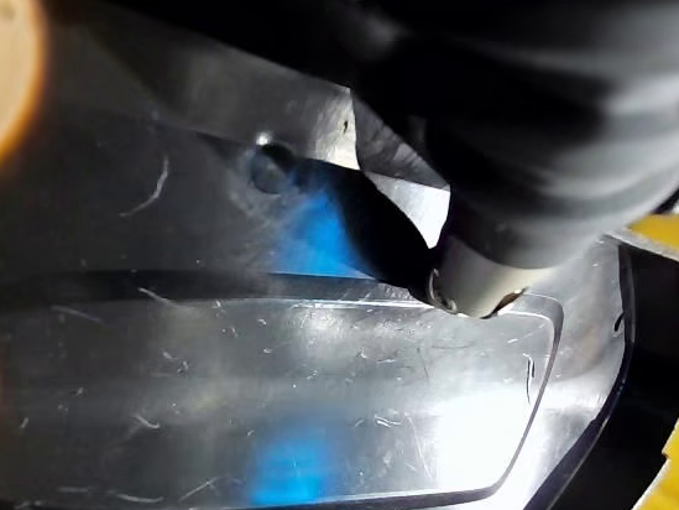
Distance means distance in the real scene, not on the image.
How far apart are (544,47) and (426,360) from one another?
3.76 inches

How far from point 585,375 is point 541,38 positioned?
15.0 centimetres

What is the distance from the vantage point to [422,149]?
11.3 cm

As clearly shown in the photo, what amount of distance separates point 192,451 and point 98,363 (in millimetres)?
63

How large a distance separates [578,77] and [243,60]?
118mm

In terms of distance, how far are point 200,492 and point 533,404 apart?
122 millimetres

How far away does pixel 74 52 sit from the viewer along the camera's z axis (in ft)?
0.443

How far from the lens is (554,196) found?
0.180ft

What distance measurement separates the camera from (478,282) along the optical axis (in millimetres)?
88

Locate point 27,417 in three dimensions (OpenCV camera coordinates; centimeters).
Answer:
(-11.8, 6.2, 13.8)

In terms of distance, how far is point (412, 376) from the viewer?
127 millimetres

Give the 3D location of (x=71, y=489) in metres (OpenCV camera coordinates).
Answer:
(-0.085, 0.074, 0.114)

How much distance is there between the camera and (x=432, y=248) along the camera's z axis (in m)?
0.132

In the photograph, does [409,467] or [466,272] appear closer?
[466,272]

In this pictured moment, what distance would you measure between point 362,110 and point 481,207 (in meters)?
0.091

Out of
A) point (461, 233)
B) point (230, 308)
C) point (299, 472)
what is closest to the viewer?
point (461, 233)

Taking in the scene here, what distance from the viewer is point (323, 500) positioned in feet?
0.357

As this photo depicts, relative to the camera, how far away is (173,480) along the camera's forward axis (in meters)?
0.111

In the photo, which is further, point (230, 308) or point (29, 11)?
point (230, 308)

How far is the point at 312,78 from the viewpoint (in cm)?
14.0

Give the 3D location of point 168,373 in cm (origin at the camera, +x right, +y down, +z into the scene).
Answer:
(-6.4, 4.4, 13.8)

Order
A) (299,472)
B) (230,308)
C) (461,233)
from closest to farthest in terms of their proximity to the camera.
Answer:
(461,233), (299,472), (230,308)
